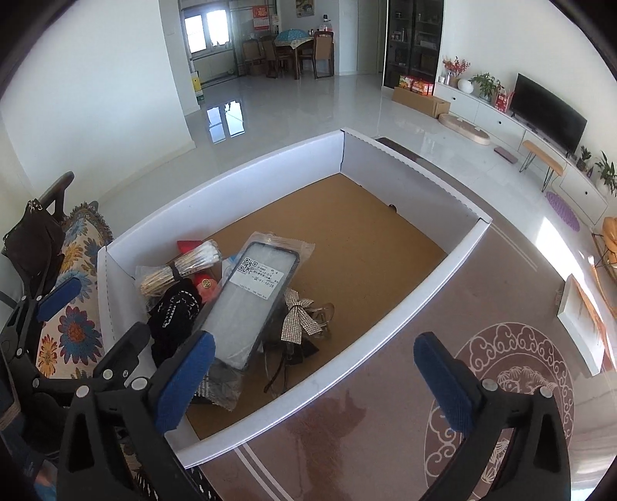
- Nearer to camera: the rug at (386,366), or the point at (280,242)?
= rug at (386,366)
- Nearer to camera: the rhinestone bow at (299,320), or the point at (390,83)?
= rhinestone bow at (299,320)
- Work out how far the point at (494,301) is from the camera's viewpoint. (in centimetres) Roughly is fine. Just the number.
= 30
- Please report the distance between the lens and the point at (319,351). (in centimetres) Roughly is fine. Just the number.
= 27
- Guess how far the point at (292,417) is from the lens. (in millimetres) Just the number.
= 231
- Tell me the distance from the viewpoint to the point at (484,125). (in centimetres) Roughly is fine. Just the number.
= 175
